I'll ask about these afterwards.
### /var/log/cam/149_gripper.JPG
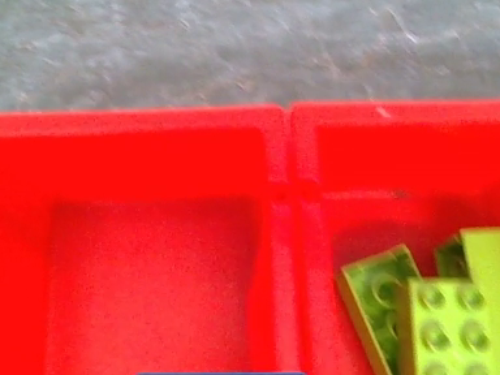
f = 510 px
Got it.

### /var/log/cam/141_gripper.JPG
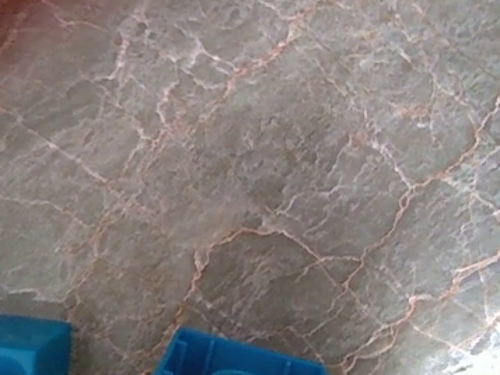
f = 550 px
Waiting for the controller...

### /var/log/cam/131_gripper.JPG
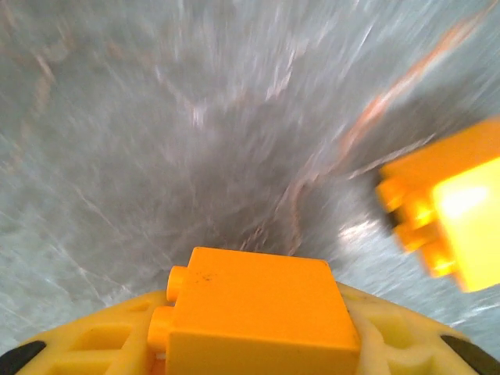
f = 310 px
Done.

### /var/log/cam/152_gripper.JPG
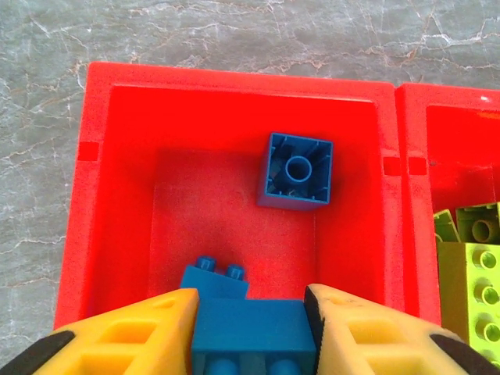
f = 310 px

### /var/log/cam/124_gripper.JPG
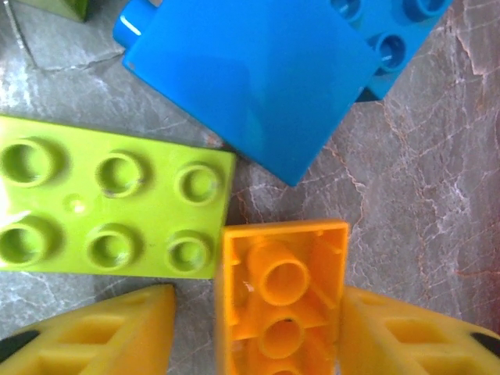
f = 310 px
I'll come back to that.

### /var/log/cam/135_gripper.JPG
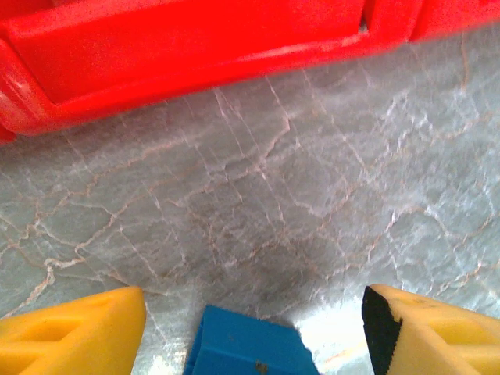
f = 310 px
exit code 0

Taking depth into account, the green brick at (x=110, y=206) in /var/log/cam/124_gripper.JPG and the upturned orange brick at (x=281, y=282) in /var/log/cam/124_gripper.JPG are 4.6 centimetres apart.
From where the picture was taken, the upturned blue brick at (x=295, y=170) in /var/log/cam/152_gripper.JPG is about 15.8 centimetres away.
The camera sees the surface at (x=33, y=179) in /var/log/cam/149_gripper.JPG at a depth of 21.3 centimetres.
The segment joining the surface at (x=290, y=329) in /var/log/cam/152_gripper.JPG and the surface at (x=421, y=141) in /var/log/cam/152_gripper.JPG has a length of 8.7 centimetres.
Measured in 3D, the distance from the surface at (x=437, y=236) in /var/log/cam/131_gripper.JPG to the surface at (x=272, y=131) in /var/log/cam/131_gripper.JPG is 5.7 centimetres.
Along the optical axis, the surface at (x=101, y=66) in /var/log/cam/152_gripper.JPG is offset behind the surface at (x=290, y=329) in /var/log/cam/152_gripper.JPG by 3.4 centimetres.
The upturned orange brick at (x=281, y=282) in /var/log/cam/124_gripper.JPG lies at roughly 8.0 centimetres from the camera.
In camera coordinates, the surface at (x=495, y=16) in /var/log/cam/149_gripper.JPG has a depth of 31.0 centimetres.
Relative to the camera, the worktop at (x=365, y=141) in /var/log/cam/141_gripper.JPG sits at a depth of 11.1 centimetres.
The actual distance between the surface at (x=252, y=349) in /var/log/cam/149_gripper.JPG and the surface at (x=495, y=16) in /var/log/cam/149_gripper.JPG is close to 23.6 centimetres.
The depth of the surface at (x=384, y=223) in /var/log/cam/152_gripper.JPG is 11.3 centimetres.
